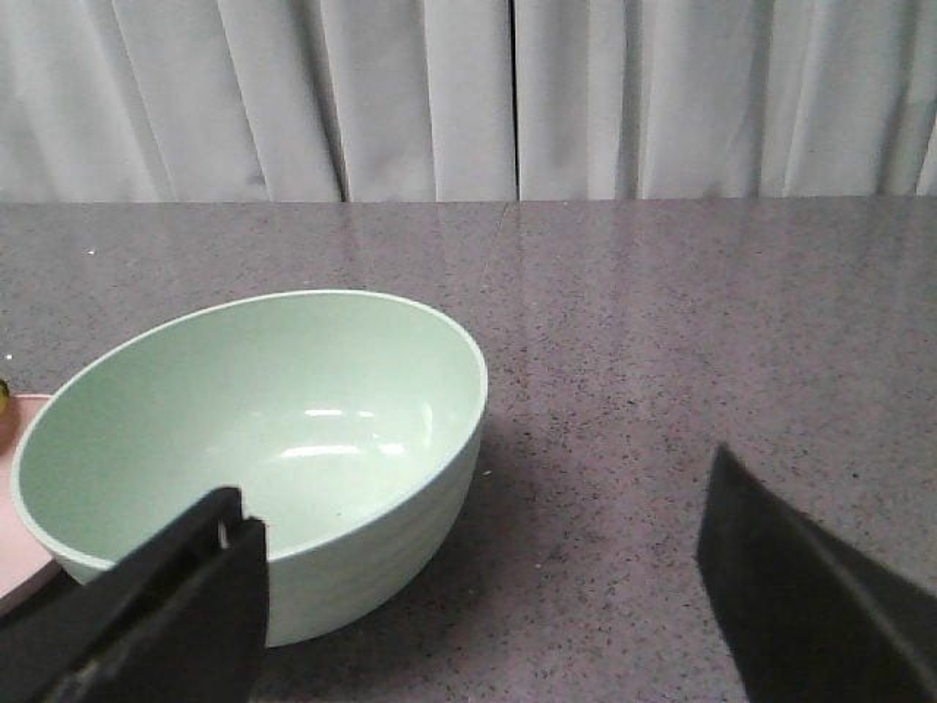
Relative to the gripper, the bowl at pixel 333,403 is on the left.
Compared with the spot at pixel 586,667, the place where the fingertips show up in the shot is higher.
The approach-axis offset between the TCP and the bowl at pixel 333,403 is 10.8 in.
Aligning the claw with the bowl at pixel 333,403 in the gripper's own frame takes 3.2 in to the left and 4.4 in down.
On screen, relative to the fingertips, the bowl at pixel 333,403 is higher.
